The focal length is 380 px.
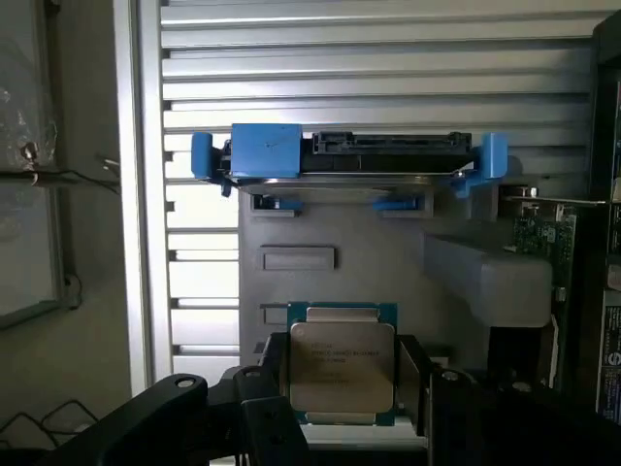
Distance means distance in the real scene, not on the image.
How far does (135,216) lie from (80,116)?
3.395 feet

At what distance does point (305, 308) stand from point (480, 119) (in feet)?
0.749

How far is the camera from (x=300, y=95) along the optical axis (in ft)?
0.976

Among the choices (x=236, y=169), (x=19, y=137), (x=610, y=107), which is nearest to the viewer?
(x=236, y=169)

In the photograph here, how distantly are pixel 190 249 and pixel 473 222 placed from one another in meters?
0.223

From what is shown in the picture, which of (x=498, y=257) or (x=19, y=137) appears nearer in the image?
(x=498, y=257)

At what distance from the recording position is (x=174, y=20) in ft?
0.975

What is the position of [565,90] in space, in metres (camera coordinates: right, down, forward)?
(0.195, -0.112, 0.288)

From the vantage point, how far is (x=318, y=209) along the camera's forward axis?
0.296m

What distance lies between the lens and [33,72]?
39.64 inches

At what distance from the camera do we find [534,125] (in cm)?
29.1

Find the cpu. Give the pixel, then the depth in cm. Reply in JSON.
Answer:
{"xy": [342, 363], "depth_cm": 13.9}

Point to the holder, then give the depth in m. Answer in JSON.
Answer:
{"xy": [388, 252], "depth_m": 0.296}

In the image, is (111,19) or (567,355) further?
(111,19)

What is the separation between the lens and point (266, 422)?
0.078 meters

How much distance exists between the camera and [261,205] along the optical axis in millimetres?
273

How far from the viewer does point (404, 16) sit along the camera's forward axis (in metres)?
0.289

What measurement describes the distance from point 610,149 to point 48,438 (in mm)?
1616

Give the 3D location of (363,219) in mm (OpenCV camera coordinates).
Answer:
(41, -14, 295)
